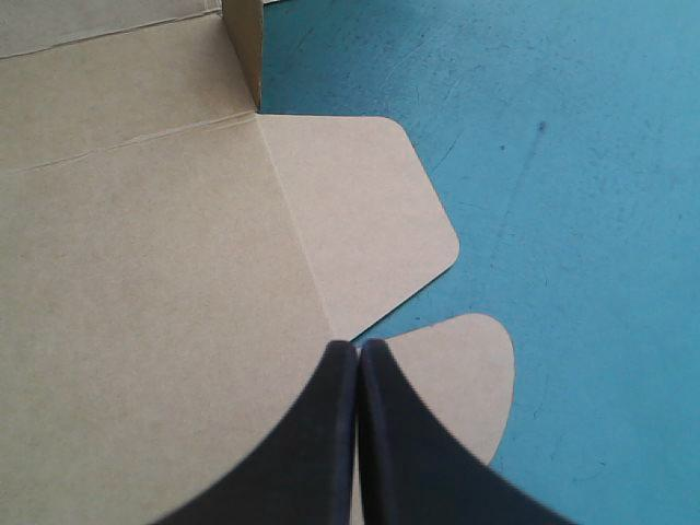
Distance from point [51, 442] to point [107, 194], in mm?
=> 147
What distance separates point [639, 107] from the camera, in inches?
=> 16.5
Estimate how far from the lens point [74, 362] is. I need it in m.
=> 0.300
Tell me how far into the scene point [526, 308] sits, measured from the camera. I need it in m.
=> 0.341
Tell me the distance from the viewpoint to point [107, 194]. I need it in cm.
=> 34.5
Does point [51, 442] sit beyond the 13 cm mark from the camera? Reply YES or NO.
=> YES.
